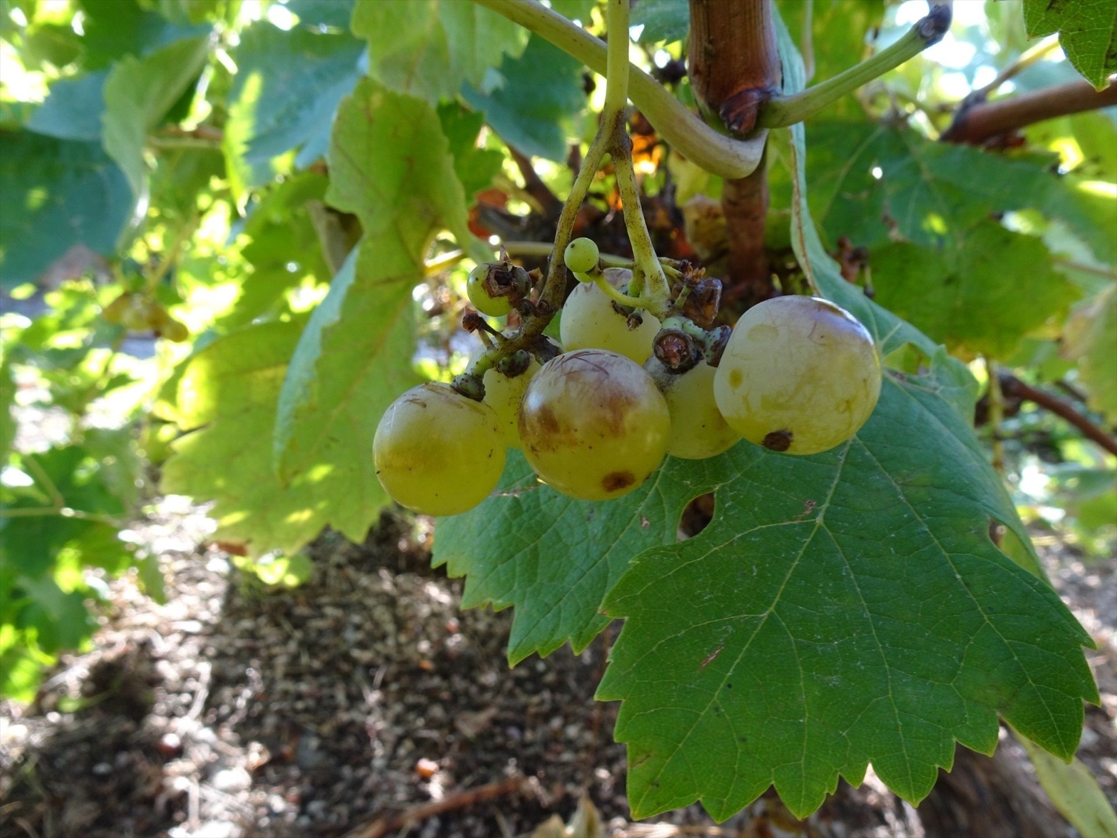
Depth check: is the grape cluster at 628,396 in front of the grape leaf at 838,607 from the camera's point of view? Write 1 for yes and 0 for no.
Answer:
1
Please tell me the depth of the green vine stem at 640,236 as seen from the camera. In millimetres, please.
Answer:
115
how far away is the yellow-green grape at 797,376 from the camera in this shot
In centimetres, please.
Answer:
10.3
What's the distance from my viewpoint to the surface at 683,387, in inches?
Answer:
4.5
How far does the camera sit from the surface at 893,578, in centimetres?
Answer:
13.3
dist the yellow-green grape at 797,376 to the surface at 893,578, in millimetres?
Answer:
44
